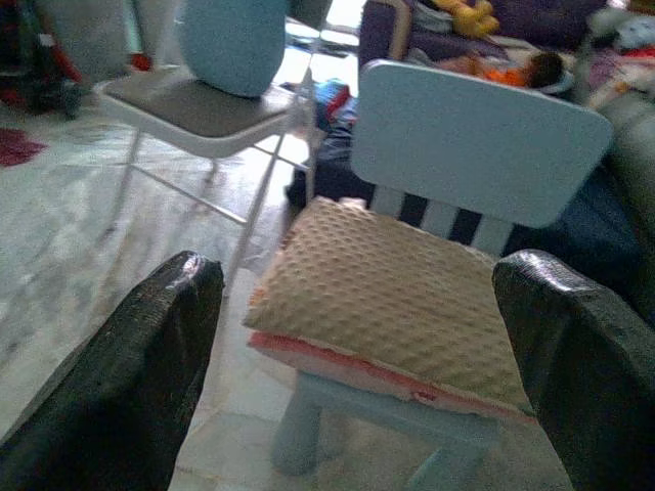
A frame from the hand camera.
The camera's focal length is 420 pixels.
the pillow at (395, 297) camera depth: 54.1 cm
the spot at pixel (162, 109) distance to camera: 84.5 cm
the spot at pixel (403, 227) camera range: 66.0 cm
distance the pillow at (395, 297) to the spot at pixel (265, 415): 46.0 cm
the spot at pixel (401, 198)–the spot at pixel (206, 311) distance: 60.7 cm
